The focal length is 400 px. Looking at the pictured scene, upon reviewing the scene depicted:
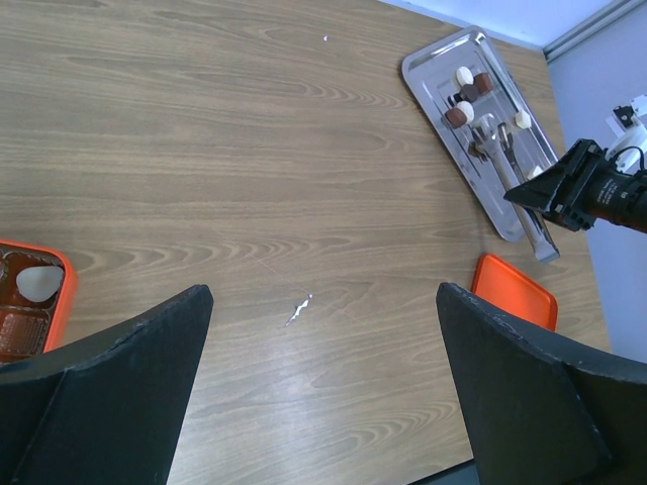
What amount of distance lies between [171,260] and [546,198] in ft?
1.523

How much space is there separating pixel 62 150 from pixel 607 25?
3.212ft

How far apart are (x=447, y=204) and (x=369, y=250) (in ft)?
0.561

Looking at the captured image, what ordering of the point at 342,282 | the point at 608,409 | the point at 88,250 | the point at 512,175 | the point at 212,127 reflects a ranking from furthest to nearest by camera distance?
the point at 512,175 → the point at 342,282 → the point at 212,127 → the point at 88,250 → the point at 608,409

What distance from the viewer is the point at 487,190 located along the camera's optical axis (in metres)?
0.661

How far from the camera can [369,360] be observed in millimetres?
498

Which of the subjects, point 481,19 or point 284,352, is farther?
point 481,19

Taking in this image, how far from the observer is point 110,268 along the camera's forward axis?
38.5 cm

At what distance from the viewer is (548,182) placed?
51.1 centimetres

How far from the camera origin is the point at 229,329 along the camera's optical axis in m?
0.427

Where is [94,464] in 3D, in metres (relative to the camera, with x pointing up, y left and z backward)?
(-0.044, 0.046, -0.078)

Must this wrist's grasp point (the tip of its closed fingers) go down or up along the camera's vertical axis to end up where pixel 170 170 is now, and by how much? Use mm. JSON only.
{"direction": "up", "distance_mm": 100}

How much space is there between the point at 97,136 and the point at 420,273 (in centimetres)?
42.9

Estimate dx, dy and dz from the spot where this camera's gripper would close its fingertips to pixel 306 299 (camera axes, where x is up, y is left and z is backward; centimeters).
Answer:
(-4.7, 2.2, -32.5)

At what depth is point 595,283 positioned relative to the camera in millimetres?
763

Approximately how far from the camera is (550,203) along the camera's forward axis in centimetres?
50.5

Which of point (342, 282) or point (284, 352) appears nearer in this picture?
point (284, 352)

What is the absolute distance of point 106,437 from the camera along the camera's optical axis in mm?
81

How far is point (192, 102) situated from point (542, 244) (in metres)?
0.508

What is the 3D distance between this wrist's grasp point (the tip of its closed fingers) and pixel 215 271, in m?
0.307

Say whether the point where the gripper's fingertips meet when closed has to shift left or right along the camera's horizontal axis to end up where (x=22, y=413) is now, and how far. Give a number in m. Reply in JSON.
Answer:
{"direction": "left", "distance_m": 0.045}

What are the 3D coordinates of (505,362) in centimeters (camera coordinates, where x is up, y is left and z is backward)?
(-2.7, -4.2, -9.2)

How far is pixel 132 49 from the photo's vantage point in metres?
0.437

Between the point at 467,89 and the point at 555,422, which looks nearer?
the point at 555,422

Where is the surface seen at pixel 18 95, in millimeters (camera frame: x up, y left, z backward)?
(145, 298, -378)

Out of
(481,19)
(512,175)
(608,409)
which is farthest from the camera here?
(481,19)

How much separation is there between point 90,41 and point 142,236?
218 mm
